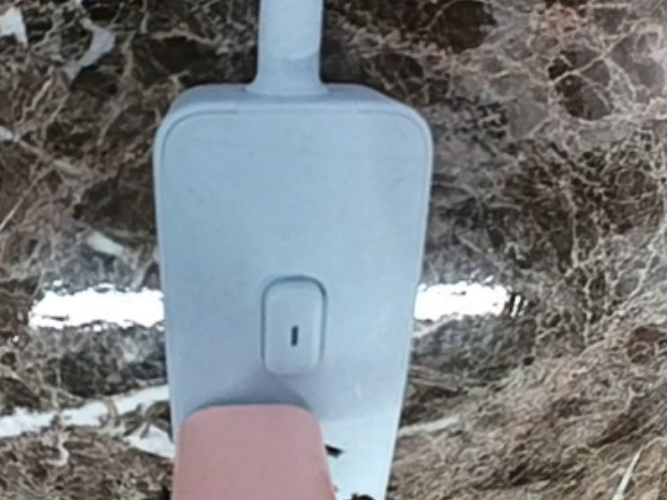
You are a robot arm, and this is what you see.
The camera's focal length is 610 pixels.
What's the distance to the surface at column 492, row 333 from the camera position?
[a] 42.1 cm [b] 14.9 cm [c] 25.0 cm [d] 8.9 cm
b
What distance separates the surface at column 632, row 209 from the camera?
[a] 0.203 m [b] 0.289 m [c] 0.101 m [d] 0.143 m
d
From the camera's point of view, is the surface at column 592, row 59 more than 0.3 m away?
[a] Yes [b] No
b
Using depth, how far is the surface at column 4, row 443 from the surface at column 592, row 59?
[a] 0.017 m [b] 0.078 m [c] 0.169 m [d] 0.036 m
c
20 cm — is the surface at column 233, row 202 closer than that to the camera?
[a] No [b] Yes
b
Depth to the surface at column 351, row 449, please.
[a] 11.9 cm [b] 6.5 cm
a
